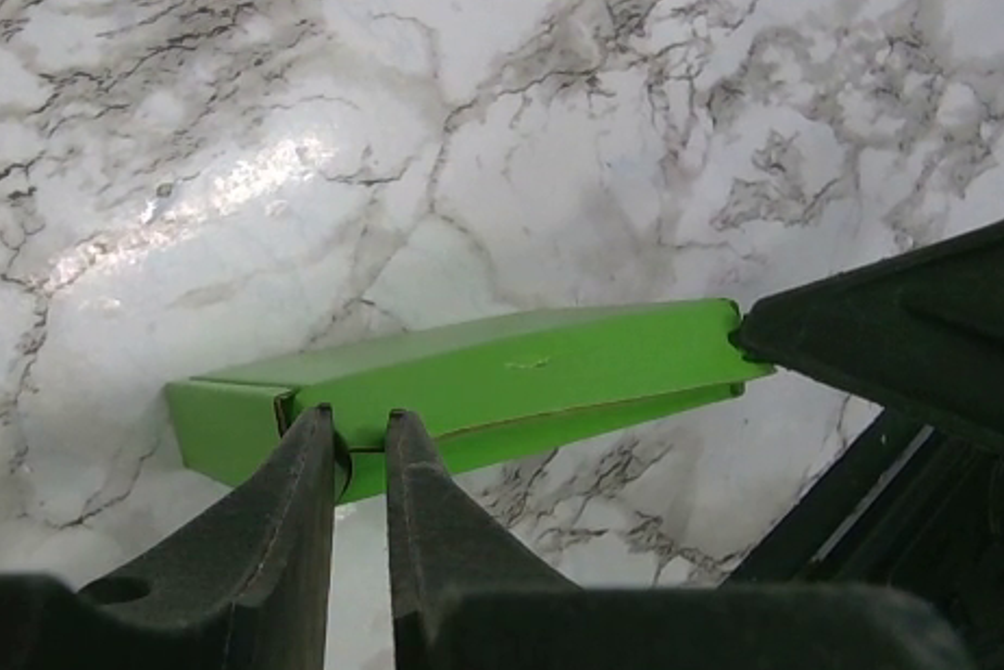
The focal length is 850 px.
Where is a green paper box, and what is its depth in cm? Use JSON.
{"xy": [509, 386], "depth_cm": 18.2}
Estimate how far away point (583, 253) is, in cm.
30.6
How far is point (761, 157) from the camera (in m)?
0.361
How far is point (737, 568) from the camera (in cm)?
32.1
